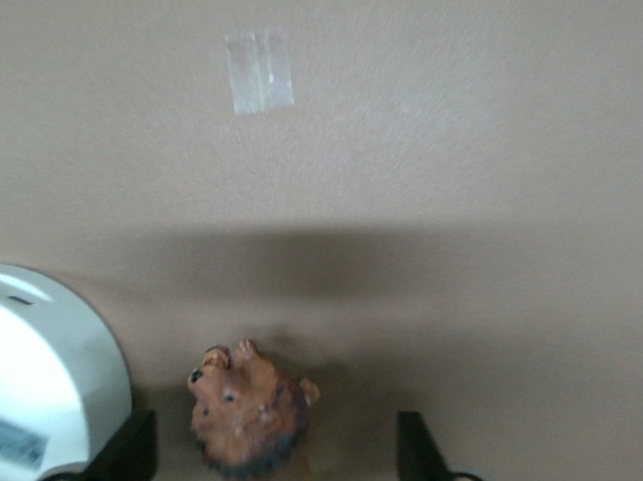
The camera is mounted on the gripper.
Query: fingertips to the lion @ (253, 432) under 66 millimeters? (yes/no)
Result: Yes.
